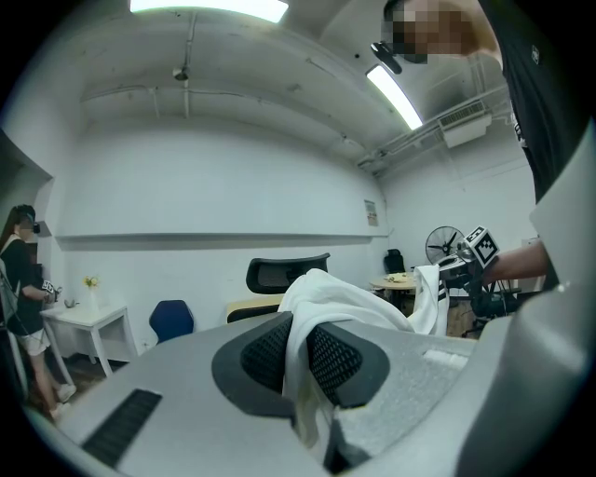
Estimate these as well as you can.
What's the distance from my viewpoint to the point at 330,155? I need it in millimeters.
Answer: approx. 2472 millimeters
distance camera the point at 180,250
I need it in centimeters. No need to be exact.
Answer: approx. 123 centimeters
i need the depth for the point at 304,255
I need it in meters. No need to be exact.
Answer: approx. 1.98 meters
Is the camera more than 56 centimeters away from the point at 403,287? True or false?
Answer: true
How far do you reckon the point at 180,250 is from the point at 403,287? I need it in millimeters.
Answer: approx. 2527 millimeters
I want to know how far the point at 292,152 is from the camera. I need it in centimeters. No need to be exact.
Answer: approx. 203 centimeters
